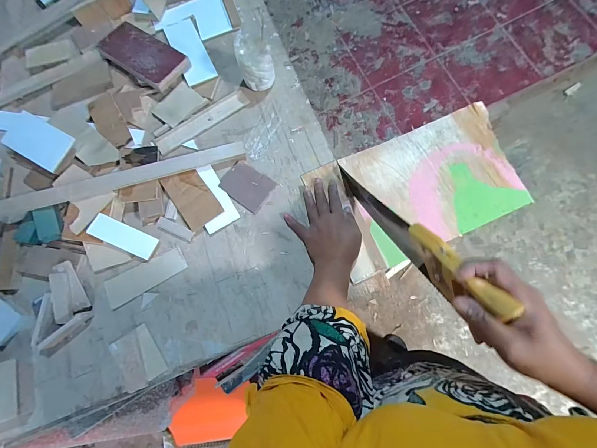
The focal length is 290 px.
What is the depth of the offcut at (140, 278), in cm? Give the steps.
Opposite edges: (107, 297), (184, 257)
Real size ~ 16.1 cm
Apparent size = sqrt((184 - 107)**2 + (297 - 257)**2) = 87 px
Distance from the camera = focal length * real size / apparent size = 290 * 16.1 / 87 = 53.7 cm
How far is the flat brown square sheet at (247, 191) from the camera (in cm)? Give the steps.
Opposite edges: (227, 171), (266, 199)
Real size ~ 9.2 cm
Apparent size = sqrt((266 - 227)**2 + (199 - 171)**2) = 48 px
Distance from the camera = focal length * real size / apparent size = 290 * 9.2 / 48 = 55.6 cm
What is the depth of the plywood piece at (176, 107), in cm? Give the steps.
Opposite edges: (162, 121), (195, 91)
Real size ~ 9.4 cm
Apparent size = sqrt((195 - 162)**2 + (121 - 91)**2) = 45 px
Distance from the camera = focal length * real size / apparent size = 290 * 9.4 / 45 = 60.6 cm
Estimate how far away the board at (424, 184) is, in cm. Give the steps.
Opposite edges: (378, 253), (522, 181)
Real size ~ 29.5 cm
Apparent size = sqrt((522 - 378)**2 + (253 - 181)**2) = 161 px
Distance from the camera = focal length * real size / apparent size = 290 * 29.5 / 161 = 53.1 cm
